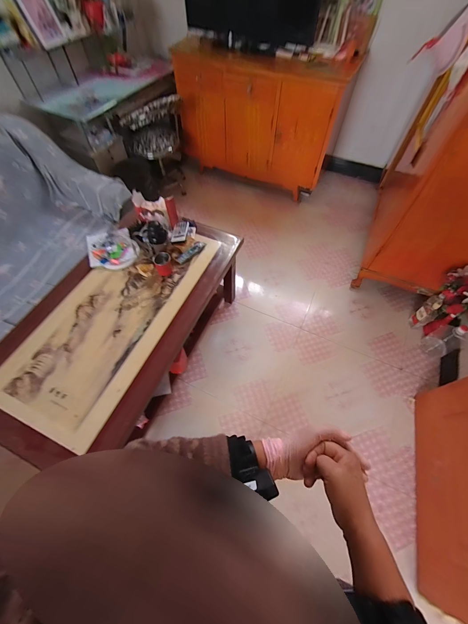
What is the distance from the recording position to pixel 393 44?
1.492 metres

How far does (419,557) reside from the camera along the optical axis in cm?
96.5

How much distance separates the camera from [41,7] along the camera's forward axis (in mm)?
1285

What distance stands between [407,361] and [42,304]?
1761 mm

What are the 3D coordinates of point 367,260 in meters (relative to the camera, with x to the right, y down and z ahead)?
(0.752, -0.293, 1.443)

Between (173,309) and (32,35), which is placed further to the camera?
(32,35)

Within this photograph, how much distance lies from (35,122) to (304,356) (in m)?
1.910

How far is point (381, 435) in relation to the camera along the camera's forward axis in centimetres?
124.9

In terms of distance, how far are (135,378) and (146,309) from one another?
269 mm

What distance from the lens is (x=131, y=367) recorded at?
3.019 feet

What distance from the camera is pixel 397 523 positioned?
1.049 m

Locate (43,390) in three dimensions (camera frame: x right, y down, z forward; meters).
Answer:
(-0.647, 0.265, 0.867)

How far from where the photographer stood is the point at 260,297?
1.605 m

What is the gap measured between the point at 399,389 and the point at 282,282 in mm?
870

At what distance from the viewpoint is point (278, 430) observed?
1234mm

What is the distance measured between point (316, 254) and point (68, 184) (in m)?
1.535

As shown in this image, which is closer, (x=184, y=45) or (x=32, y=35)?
(x=32, y=35)

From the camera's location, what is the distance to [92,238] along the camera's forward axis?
118.6 cm

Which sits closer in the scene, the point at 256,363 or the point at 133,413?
the point at 133,413

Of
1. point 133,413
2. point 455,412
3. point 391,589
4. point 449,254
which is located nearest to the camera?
point 391,589

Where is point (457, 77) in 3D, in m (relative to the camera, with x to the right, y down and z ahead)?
(0.864, -0.907, 0.989)

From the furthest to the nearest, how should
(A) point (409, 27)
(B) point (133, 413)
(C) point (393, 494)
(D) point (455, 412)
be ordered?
(A) point (409, 27) → (C) point (393, 494) → (D) point (455, 412) → (B) point (133, 413)

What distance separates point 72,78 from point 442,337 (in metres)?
2.561
